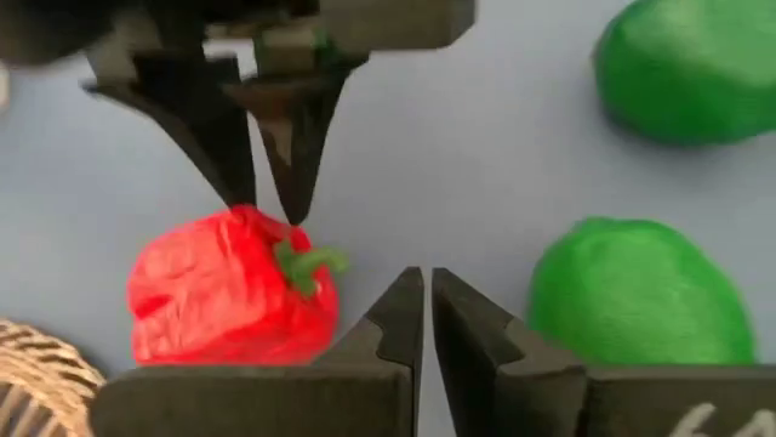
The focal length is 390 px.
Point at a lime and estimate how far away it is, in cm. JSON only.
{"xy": [631, 305], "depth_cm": 11.5}
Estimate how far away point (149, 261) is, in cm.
15.3
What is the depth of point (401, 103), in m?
0.24
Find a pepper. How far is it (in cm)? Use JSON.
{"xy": [232, 289], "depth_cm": 14.1}
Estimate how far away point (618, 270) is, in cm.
12.2
